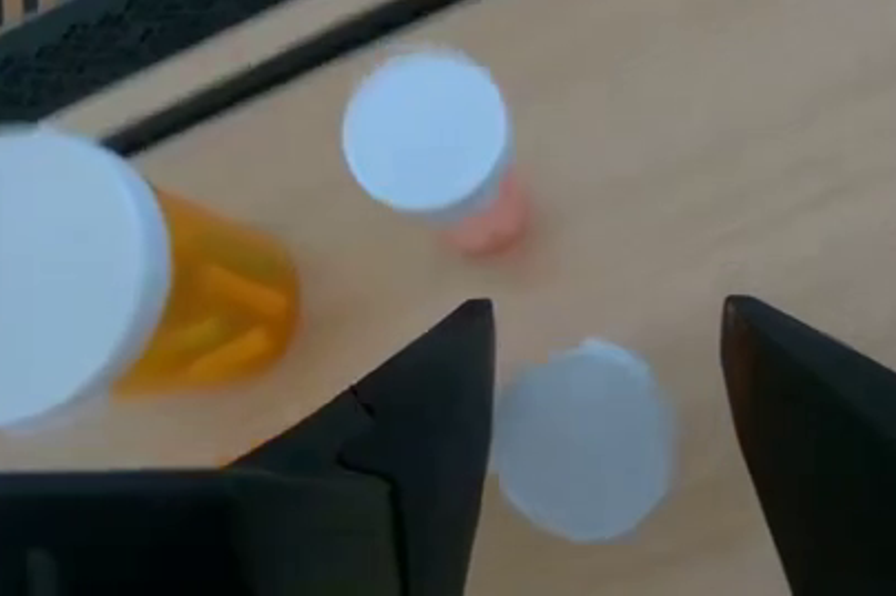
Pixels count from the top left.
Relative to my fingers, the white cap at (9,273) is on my left.
